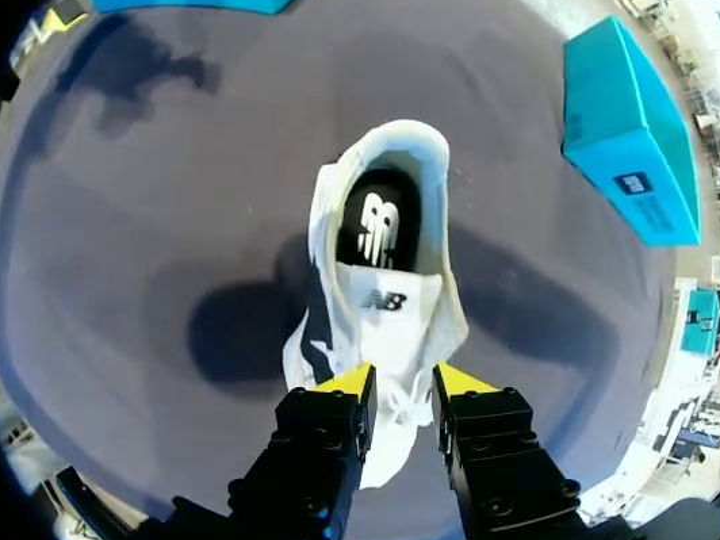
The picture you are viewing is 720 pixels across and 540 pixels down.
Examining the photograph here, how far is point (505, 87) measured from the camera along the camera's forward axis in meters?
0.274

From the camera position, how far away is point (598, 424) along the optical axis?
353mm

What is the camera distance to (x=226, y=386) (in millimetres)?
222

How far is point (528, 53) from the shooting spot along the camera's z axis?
284mm

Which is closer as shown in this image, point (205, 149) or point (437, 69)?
point (205, 149)

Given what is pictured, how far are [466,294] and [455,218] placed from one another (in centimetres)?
7.6

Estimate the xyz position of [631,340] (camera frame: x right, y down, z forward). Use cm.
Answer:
(53.2, 15.3, 36.3)

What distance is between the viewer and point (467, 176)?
26.4 cm

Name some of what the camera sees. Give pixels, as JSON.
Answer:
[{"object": "shoe", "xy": [380, 253]}]

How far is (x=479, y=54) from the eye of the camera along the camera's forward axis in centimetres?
26.5

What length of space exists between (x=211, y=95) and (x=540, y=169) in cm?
38.1

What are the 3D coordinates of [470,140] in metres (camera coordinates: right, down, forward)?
(0.114, -0.139, 0.264)

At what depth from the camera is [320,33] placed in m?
0.224

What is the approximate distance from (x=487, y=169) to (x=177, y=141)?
315mm

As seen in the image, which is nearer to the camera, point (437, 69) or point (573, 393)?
point (437, 69)

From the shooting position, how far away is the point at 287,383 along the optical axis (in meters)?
0.228

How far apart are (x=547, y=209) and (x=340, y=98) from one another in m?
0.273
